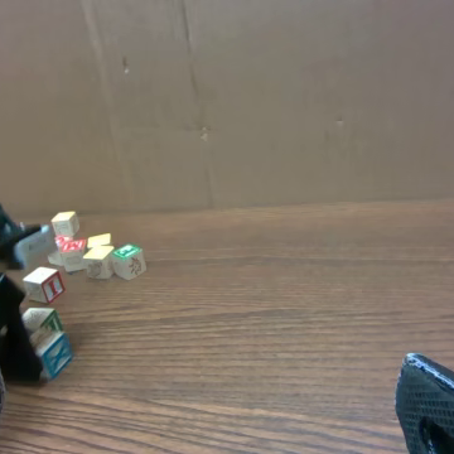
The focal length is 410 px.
How far should the jaws open to grab the block at column 129, row 256 in centimeters? Leave out the unit. 4
